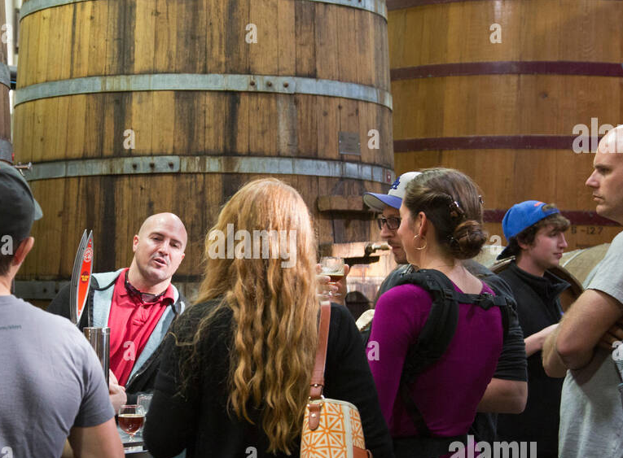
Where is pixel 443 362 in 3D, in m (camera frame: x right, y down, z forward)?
(0.31, 0.32, 2.54)

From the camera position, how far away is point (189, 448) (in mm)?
2162

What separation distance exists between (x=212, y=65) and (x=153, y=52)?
10.2 inches

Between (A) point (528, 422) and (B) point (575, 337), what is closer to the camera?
(B) point (575, 337)

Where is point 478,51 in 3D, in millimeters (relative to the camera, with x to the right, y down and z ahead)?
(896, -953, 5869)

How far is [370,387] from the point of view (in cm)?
224

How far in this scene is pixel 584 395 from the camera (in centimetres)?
273

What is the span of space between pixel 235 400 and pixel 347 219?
2669mm

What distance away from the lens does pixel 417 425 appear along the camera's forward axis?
8.27 feet

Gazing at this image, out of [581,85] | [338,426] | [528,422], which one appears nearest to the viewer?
[338,426]

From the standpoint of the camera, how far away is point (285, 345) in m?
2.10

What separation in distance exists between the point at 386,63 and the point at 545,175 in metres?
1.17

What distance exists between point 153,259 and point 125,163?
2.63ft

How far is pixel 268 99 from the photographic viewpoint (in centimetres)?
453

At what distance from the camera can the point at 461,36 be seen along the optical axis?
19.5 ft

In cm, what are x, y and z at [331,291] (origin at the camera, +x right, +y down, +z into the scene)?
(5, 17, 288)

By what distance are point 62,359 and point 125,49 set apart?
2.80 meters

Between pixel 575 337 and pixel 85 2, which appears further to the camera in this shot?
pixel 85 2

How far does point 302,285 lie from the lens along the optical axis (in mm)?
2159

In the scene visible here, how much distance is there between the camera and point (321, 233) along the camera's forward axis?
4.59 metres

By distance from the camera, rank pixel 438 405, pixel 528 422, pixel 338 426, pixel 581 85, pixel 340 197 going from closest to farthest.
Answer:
1. pixel 338 426
2. pixel 438 405
3. pixel 528 422
4. pixel 340 197
5. pixel 581 85

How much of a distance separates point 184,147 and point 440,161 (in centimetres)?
189

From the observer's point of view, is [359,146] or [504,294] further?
[359,146]
